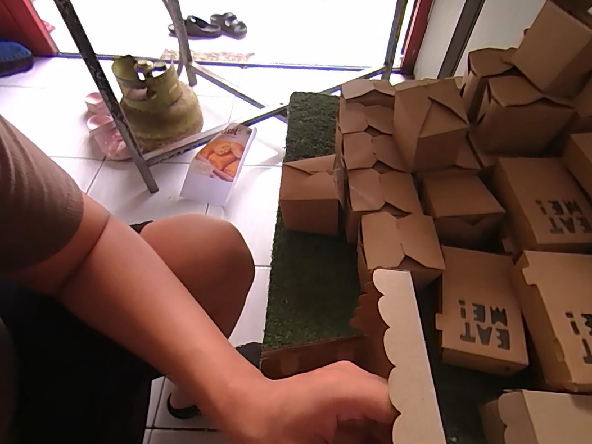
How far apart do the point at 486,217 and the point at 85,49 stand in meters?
0.901

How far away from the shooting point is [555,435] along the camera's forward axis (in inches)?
11.54

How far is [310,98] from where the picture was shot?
2.489 ft

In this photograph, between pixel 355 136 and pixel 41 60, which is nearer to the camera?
pixel 355 136

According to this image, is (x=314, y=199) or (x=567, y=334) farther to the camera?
(x=314, y=199)

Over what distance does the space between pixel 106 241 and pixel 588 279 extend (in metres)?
0.511

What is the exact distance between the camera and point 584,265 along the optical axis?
1.237 feet

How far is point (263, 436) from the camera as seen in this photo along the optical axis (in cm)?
23.2

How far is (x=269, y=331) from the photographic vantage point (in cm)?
44.7

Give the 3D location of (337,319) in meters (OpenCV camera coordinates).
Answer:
(0.056, 0.132, 0.459)

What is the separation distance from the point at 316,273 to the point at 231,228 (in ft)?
0.450

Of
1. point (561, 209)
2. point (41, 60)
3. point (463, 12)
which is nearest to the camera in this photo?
point (561, 209)

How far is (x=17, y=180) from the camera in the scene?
266 millimetres

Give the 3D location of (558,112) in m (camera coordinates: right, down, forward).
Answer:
(0.351, -0.146, 0.446)

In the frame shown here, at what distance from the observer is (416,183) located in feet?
1.610

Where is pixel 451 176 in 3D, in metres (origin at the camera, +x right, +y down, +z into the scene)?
(0.233, -0.068, 0.506)

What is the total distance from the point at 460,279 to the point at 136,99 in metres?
1.090

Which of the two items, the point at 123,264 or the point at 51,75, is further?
the point at 51,75

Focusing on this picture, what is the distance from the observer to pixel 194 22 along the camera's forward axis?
86.81 inches

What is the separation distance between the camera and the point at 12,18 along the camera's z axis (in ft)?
5.219

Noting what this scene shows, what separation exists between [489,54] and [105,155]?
1229mm

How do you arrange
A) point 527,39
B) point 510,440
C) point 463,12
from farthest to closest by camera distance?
1. point 463,12
2. point 527,39
3. point 510,440

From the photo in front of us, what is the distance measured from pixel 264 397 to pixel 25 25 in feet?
6.937
